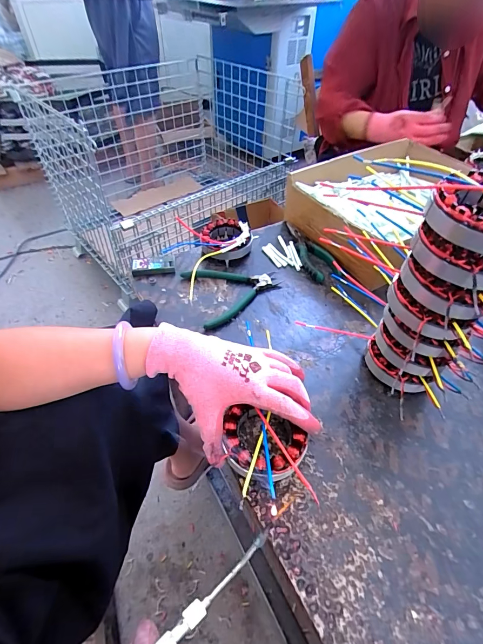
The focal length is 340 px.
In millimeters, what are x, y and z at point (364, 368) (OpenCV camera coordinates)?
(157, 59, 432)

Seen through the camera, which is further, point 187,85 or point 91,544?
point 187,85

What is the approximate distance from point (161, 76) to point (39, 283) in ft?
3.413

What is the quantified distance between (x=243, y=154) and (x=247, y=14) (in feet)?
1.699

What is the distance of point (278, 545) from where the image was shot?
0.990 ft

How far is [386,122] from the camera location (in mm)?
763

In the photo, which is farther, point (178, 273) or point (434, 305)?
point (178, 273)

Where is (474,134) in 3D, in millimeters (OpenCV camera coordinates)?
(792, -638, 1160)

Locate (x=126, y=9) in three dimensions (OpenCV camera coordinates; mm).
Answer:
(-460, -1243, 1357)

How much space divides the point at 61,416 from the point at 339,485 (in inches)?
11.55

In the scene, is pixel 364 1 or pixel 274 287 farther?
pixel 364 1

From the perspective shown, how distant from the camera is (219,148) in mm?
1697

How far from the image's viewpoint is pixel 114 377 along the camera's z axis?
1.129 feet

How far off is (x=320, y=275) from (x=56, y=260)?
135.7 cm

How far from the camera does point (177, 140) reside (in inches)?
66.83

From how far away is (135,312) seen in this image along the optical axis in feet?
1.518

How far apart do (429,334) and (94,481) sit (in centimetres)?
38.1

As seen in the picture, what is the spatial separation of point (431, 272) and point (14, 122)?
2208 mm

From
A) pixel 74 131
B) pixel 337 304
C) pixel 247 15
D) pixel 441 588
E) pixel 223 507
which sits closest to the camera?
pixel 441 588

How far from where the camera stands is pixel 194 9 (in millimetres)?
1573

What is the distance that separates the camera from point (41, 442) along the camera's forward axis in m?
0.352

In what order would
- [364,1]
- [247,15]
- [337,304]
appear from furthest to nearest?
[247,15]
[364,1]
[337,304]

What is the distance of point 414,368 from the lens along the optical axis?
377 mm
